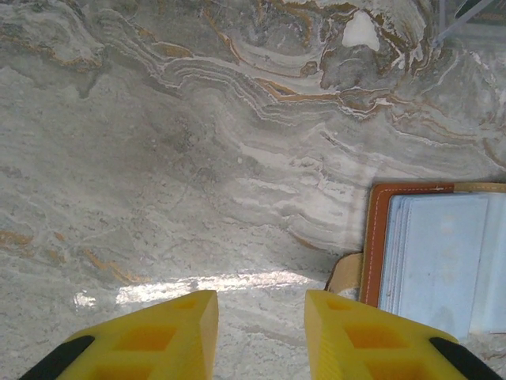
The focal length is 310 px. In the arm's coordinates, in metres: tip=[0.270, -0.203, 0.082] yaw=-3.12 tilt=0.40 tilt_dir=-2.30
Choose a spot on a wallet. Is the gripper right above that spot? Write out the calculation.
Wallet: at (431, 265)
Going straight down, the gripper lands at: (223, 239)
Offset right in the image ≈ 0.122 m
Offset up in the image ≈ -0.024 m
Image right, in the arm's axes = (cos(yaw), sin(yaw)) = (cos(-3.12), sin(-3.12)) = (-1.000, -0.022)
Image up, in the arm's axes = (-sin(yaw), cos(yaw)) = (0.022, -1.000)
Move = offset right × image right + offset up × image up = 0.122 × (-1.000, -0.022) + (-0.024) × (0.022, -1.000) = (-0.123, 0.021) m
New position = tip + move = (0.270, -0.203) + (-0.123, 0.021) = (0.147, -0.182) m
Distance to move = √((-0.123)² + 0.021²) = 0.125 m
Lined up (within 0.02 m)? 0.125 ≥ 0.02, so no
